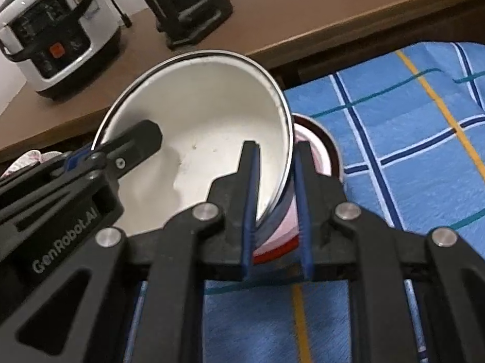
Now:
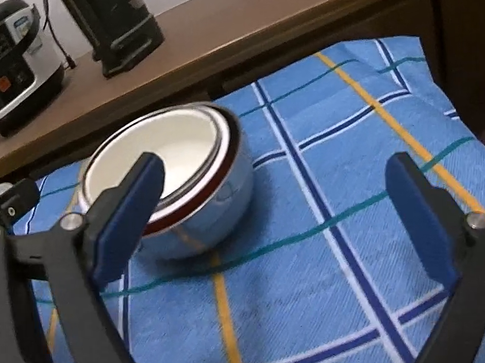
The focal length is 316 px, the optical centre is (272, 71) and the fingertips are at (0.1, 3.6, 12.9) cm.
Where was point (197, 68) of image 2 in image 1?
[274, 54]
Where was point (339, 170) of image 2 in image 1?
[419, 194]
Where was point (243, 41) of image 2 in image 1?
[325, 32]
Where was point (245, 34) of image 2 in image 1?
[327, 25]
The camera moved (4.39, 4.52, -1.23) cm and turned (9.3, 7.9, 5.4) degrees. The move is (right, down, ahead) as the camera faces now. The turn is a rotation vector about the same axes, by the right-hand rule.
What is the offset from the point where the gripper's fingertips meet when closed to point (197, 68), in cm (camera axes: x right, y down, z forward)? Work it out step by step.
Same point in image 1: (274, 54)
Lens distortion: small
With the camera's turn undone = (274, 54) rotated by (-9.3, -7.9, -5.4) degrees = (231, 107)
Disparity in y = 107 − 68 = 39 px
Pixels from centre = 107 − 71 = 36 px
Depth = (focal length × move down − pixels from centre × move ahead) ÷ disparity = (316 × 4.52 − 36 × (-1.23)) ÷ 39 = (1428.32 − (-44.28)) ÷ 39 = 1472.6 ÷ 39 = 37.8 cm
Right of the camera ≈ -9.2 cm
Down from the camera ≈ -0.4 cm
Offset = (right, down, depth) − fingertips = (-9.2, -0.4, 37.8) − (0.1, 3.6, 12.9) = (-9.3, -4.0, 24.9) cm
Between the fingers? no
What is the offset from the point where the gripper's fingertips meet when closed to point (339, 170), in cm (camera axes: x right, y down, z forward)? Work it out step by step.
Same point in image 1: (419, 194)
Lens distortion: too large to triangulate
Depth by eye ≈ 21.6 cm
Right of the camera ≈ 4.8 cm
Down from the camera ≈ 7.1 cm
Offset = (right, down, depth) − fingertips = (4.8, 7.1, 21.6) − (0.1, 3.6, 12.9) = (4.7, 3.5, 8.7) cm
Between the fingers? no
